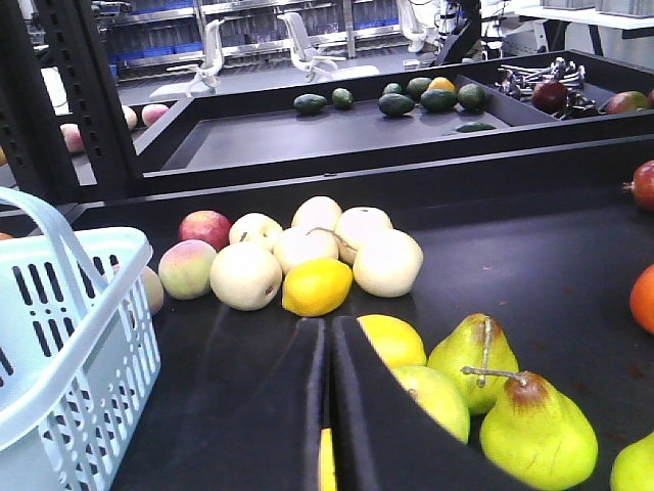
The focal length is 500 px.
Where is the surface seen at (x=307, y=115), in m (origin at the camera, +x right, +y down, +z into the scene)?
(-0.052, -0.348, 1.517)

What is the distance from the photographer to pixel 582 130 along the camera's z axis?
35.36 inches

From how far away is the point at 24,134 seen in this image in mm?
821

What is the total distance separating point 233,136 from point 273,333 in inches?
35.53

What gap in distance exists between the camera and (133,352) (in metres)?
0.46

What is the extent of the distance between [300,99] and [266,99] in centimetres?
14.8

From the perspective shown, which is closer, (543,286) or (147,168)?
(543,286)

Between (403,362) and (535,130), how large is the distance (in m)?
0.62

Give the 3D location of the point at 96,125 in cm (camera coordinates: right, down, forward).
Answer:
(-35.9, -16.7, 80.4)

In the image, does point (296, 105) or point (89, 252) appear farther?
point (296, 105)

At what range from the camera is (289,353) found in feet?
0.32

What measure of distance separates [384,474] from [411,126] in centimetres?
126.9

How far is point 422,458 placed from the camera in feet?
0.21

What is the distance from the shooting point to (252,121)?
1512mm

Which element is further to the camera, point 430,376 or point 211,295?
point 211,295

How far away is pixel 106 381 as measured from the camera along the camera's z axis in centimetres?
40.8

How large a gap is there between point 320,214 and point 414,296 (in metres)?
0.18

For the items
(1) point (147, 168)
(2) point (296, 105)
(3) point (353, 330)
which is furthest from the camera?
(2) point (296, 105)

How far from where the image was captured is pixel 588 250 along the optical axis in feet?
2.16

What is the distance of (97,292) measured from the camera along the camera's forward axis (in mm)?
403

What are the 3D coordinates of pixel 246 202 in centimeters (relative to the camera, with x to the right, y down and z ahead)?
(-12.7, -4.7, 82.7)

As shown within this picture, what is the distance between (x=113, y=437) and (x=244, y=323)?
8.25 inches

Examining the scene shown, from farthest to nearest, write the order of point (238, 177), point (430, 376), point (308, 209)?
point (238, 177) → point (308, 209) → point (430, 376)
